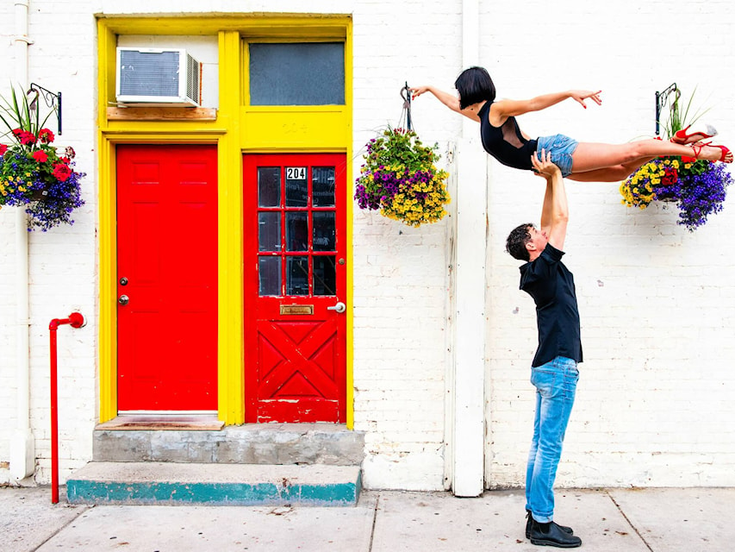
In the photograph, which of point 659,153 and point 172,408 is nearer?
point 659,153

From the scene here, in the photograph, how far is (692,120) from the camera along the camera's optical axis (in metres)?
4.95

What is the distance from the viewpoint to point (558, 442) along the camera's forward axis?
3920mm

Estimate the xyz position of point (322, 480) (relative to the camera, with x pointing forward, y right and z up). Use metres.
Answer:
(4.69, -0.32, -1.46)

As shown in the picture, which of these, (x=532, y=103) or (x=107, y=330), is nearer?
(x=532, y=103)

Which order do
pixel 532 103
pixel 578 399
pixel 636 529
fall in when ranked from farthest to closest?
pixel 578 399
pixel 636 529
pixel 532 103

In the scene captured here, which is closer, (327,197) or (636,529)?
(636,529)

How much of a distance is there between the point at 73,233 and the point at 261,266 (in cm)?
146

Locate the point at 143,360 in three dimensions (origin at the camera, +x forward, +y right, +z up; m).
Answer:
(5.39, -1.82, -0.68)

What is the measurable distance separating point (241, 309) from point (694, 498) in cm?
368

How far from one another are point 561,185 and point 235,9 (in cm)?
290

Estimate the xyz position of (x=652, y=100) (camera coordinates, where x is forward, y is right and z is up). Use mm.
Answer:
(4950, 2165, 1331)

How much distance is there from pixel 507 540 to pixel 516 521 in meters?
0.31

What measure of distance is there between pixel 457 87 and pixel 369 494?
2.99 m

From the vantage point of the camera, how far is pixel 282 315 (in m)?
5.31

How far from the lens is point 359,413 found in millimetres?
5041

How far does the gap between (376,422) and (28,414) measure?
8.82 ft

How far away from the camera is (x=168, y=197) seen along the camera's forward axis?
535 cm

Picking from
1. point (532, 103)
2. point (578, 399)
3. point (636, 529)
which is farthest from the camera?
point (578, 399)

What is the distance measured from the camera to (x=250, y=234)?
5.31 metres

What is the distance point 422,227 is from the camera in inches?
197

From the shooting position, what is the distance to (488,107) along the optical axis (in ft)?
12.1

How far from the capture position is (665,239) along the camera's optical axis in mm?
4972
